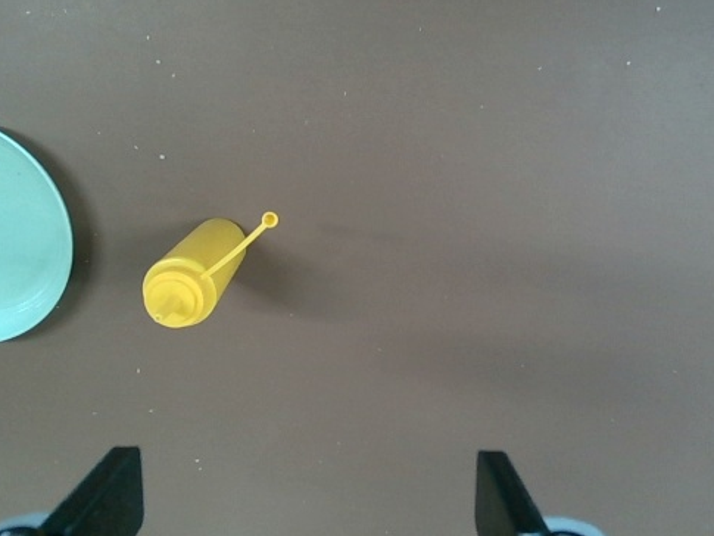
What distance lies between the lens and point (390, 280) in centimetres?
51.1

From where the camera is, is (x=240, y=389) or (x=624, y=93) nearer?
(x=624, y=93)

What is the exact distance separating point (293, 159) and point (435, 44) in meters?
0.149

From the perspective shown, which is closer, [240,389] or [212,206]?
[212,206]

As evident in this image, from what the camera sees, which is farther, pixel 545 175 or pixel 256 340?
pixel 256 340

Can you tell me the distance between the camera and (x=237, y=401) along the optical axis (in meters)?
0.544

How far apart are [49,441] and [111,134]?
0.309 meters

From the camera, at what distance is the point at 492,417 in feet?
1.796

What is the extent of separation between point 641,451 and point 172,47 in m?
0.567

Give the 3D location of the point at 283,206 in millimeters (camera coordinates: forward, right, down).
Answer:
(493, -64, -53)

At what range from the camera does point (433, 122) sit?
0.473 m

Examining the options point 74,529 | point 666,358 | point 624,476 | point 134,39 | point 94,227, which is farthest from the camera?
point 624,476

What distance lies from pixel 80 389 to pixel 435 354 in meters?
0.338

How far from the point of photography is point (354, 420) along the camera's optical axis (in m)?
0.549

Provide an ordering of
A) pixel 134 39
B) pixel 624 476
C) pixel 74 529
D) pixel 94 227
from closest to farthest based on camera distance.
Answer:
pixel 74 529, pixel 134 39, pixel 94 227, pixel 624 476

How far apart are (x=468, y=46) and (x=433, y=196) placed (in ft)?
0.410

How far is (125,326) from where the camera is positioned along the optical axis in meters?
0.523

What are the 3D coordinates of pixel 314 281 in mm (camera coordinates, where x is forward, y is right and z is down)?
(511, -38, 12)

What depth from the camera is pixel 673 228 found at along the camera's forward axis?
19.61 inches

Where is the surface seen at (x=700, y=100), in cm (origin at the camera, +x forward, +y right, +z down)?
(46.9, 28.5, -13.9)

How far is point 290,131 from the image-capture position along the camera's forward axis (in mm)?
475

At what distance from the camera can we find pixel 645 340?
526 mm

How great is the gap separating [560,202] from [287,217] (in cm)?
23.6
